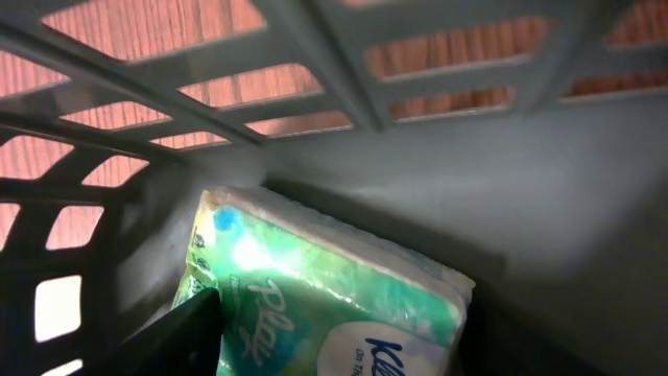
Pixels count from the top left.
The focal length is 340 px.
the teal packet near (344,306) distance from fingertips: 0.021 meters.
